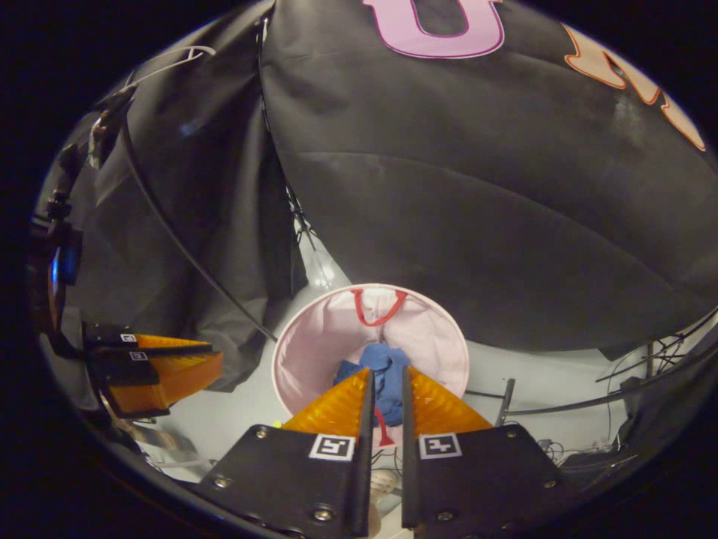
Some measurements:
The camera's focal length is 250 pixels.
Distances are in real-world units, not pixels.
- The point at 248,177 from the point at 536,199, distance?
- Approximately 0.652 m
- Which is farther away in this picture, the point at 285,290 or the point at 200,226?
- The point at 285,290
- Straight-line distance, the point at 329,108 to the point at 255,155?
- Approximately 0.244 m
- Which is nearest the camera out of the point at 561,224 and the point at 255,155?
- The point at 561,224
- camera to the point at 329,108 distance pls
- Approximately 0.411 m
